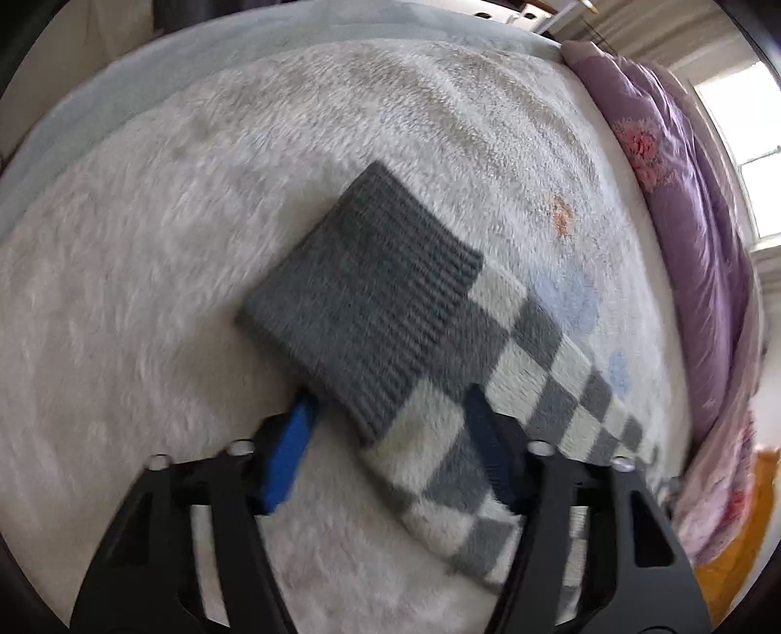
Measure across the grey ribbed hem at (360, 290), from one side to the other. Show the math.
Physical size ≈ 7.4 cm
Opposite edges: (304, 239), (429, 353)
Size in the image = √((429 - 304)² + (353 - 239)²) = 169 px
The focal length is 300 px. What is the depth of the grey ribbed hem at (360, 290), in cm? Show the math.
Depth = focal length · physical size / size in the image = 300 · 7.4 / 169 = 13.1 cm
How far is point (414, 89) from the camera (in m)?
0.148
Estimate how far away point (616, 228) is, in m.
0.247
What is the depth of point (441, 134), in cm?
15.4
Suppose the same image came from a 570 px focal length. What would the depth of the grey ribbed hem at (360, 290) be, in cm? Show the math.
Depth = focal length · physical size / size in the image = 570 · 7.4 / 169 = 25.0 cm
